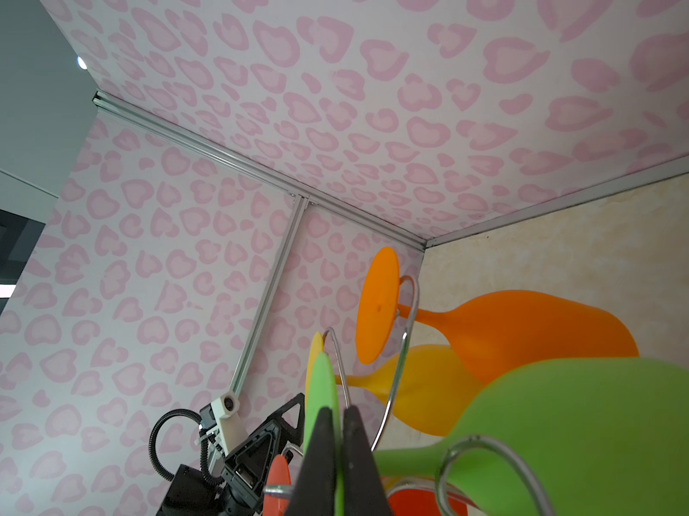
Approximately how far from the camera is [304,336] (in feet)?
2.687

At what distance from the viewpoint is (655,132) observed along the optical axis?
356mm

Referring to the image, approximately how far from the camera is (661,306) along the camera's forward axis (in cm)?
32.6

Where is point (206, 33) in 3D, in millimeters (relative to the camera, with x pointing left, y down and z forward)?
(219, -332, 452)

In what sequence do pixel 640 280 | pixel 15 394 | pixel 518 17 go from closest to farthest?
pixel 518 17 → pixel 640 280 → pixel 15 394

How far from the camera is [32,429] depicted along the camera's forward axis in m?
0.627

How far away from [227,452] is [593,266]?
552 millimetres

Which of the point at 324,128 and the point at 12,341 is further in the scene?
the point at 12,341

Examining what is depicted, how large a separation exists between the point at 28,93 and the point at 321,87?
7.228ft

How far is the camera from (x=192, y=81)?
1.879 ft

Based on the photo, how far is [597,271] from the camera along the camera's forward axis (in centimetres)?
39.9

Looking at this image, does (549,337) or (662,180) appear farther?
(662,180)

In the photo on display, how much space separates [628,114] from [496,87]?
14.7cm

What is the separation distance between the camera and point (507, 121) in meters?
0.413

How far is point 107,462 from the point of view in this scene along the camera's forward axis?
2.166ft

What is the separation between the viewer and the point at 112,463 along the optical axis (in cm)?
66.3

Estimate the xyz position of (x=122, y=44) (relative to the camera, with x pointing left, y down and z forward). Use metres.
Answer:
(0.422, -0.379, 0.535)

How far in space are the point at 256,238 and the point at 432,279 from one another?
49.2 cm

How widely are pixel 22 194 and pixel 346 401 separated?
2636mm

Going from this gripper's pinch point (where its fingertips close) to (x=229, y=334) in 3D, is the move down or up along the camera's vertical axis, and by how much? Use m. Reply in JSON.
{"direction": "down", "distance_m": 0.141}

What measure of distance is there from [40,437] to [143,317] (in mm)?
313

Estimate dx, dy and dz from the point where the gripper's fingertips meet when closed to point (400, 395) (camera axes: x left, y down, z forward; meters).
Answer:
(-0.053, 0.063, 0.163)

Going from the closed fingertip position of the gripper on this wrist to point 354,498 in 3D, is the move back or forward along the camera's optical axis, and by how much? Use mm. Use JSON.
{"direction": "back", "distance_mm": 34}

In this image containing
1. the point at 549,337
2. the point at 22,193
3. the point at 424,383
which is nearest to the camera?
the point at 549,337

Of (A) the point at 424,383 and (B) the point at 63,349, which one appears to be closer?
(A) the point at 424,383

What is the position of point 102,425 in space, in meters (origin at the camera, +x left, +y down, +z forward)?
(0.576, 0.374, 0.665)

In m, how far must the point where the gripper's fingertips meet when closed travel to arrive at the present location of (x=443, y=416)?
0.195
